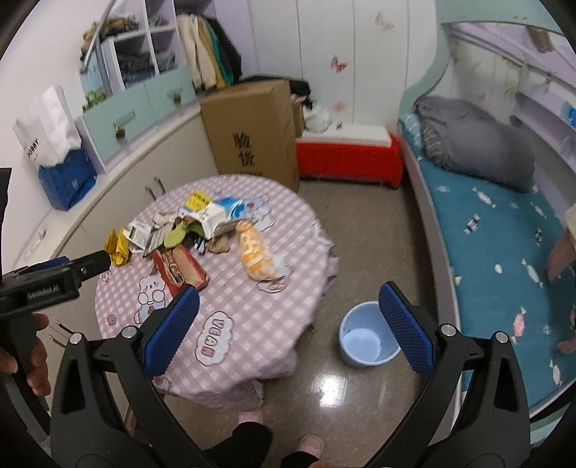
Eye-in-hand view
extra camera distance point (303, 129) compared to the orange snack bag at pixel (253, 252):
113.7 centimeters.
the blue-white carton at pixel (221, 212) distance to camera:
43.5 centimeters.
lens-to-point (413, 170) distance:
120.1 centimeters.
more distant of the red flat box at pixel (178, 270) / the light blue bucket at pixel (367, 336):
The light blue bucket.
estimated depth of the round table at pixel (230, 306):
35.8 centimeters.
